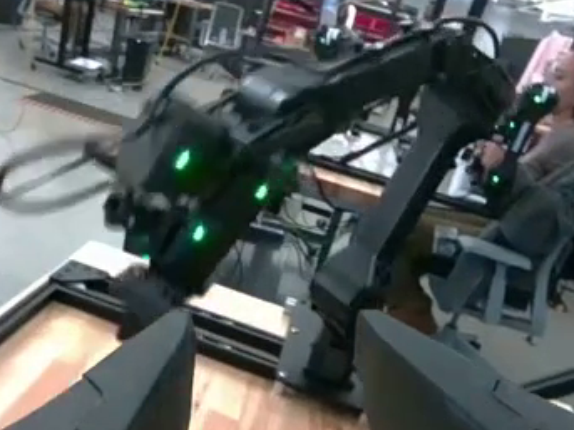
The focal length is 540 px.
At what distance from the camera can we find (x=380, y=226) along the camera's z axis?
619 mm

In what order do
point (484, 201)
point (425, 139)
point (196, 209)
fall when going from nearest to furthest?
1. point (196, 209)
2. point (425, 139)
3. point (484, 201)

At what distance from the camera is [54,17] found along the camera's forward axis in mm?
6027

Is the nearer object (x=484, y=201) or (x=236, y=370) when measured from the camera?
(x=236, y=370)

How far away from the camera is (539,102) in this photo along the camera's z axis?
1598 millimetres

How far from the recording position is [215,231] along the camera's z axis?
1.445 ft

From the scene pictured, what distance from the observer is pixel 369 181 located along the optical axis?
1.780 meters

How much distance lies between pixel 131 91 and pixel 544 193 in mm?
5138

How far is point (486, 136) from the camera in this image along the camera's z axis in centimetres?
58.0

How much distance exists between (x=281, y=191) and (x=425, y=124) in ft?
0.717

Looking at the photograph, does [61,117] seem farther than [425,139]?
Yes

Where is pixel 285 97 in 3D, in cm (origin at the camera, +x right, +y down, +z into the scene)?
(-0.3, -8.8, 41.8)

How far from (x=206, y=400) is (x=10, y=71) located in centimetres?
589.4

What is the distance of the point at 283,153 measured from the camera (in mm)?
433

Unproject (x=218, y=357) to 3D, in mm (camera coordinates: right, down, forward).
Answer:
(-88, 180, 672)

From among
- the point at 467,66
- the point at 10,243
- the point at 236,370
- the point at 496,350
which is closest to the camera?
the point at 467,66

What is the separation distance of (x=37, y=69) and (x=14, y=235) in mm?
3926

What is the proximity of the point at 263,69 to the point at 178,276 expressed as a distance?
0.616 feet

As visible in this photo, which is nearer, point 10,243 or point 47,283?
point 47,283

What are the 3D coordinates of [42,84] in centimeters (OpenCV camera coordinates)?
(-250.0, -133.5, 537.2)

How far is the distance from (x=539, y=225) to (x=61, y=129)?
375.2cm

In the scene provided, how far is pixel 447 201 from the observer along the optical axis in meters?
1.831

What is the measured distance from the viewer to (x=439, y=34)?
523mm
